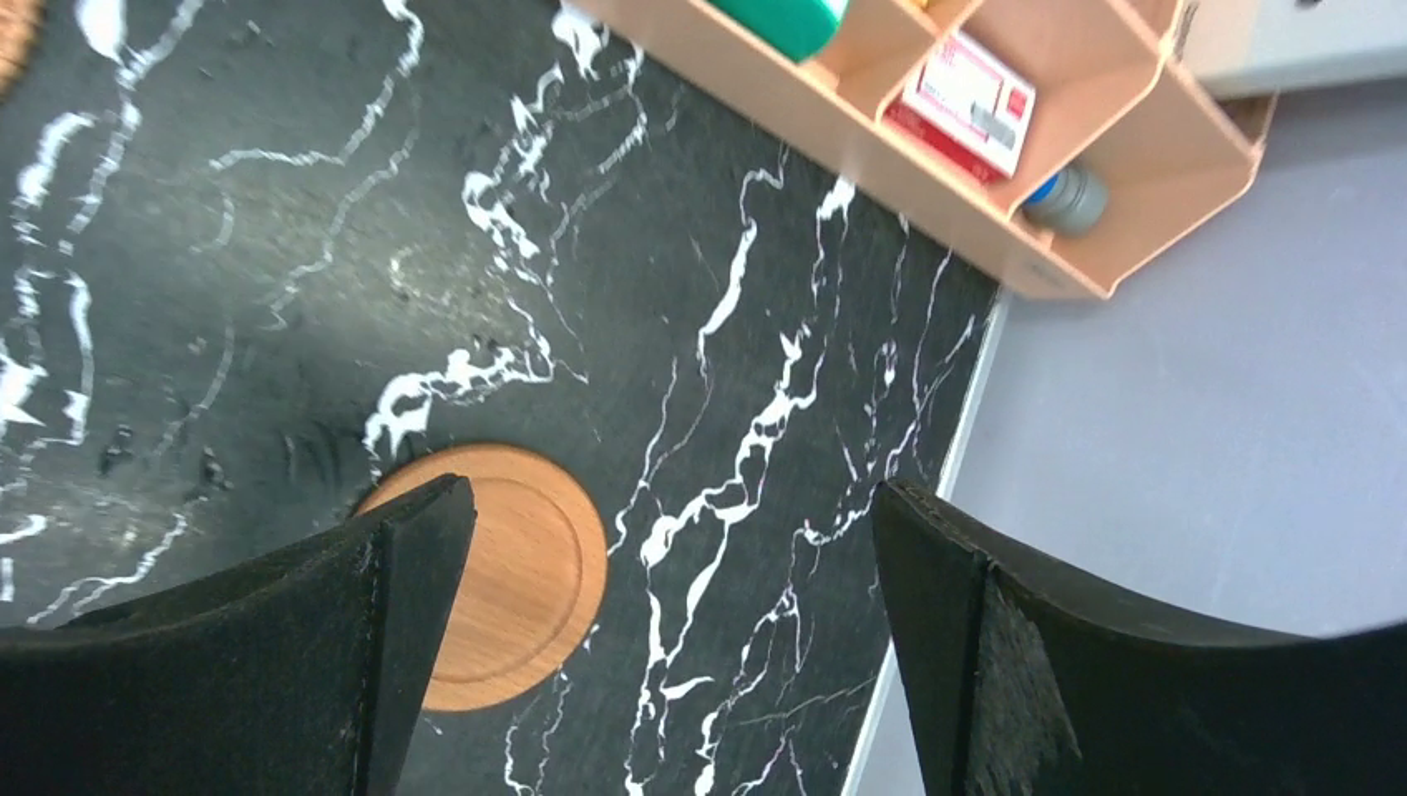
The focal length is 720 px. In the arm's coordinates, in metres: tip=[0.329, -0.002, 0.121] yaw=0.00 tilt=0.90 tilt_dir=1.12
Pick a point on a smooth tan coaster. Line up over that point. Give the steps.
Smooth tan coaster: pixel (535, 571)
Spot straight below the gripper: (521, 430)
Error right in the picture ≈ 0.002 m
Error up in the picture ≈ -0.048 m
Picture right, in the arm's axes = (cos(yaw), sin(yaw)) = (cos(0.00), sin(0.00)) = (1.000, 0.000)
Picture up, in the arm's axes = (-sin(yaw), cos(yaw)) = (0.000, 1.000)
Move = error right × picture right + error up × picture up = 0.002 × (1.000, 0.000) + (-0.048) × (0.000, 1.000) = (0.002, -0.048) m
New position = tip + move = (0.329, -0.002) + (0.002, -0.048) = (0.331, -0.050) m
Distance to move = √(0.002² + (-0.048)²) = 0.048 m
Lined up to begin with (within 0.02 m)? 0.048 ≥ 0.02, so no
